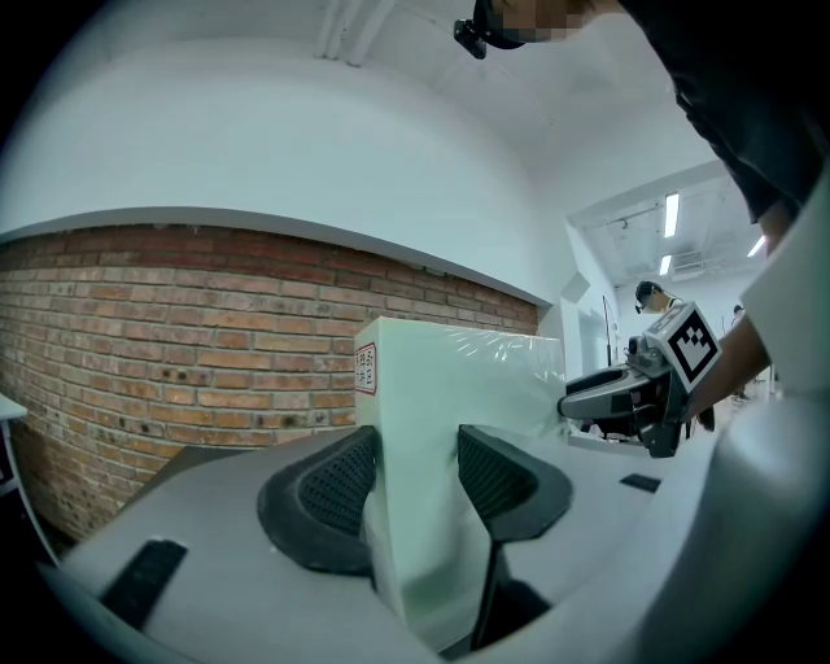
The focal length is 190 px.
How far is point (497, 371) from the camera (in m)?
0.14
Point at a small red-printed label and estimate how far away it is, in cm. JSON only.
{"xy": [366, 368], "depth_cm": 11.6}
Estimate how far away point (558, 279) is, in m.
1.22
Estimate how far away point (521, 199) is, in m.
1.26
